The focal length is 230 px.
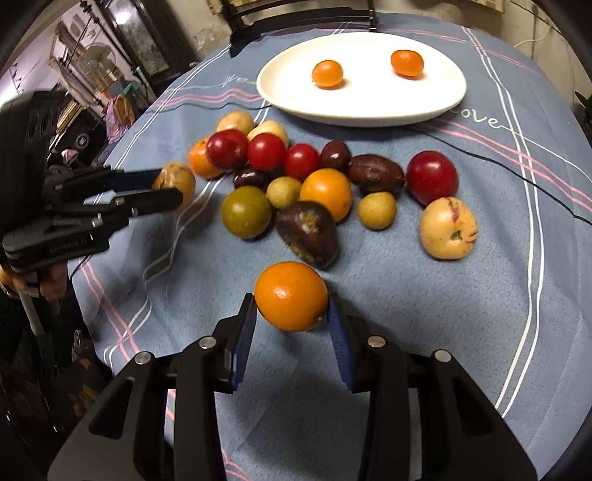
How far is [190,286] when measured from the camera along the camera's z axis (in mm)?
174

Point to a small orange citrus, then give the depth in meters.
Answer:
[291, 296], 0.104 meters

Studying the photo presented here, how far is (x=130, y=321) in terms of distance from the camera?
17.9 centimetres

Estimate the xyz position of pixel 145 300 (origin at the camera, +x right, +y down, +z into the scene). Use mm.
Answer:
(-144, 57, 183)

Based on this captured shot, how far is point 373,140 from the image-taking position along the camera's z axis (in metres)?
0.182

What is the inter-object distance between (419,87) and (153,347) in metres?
0.387

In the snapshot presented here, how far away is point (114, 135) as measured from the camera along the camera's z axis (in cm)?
143.1

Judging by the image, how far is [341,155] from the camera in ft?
0.514

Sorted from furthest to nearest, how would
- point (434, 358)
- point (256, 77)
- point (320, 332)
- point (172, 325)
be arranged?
1. point (256, 77)
2. point (172, 325)
3. point (320, 332)
4. point (434, 358)

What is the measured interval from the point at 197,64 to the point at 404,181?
4.961 feet

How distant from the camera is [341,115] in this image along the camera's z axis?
6.33 inches

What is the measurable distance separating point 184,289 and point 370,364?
159 millimetres

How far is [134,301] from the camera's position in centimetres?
18.7

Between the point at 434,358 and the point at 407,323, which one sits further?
the point at 407,323

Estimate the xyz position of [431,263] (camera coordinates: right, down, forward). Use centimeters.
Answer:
(9.2, 1.4, 13.1)

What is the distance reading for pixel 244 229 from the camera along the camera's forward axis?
0.159 meters

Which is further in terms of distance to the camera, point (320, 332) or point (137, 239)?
point (137, 239)

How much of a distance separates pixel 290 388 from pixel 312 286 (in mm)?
75
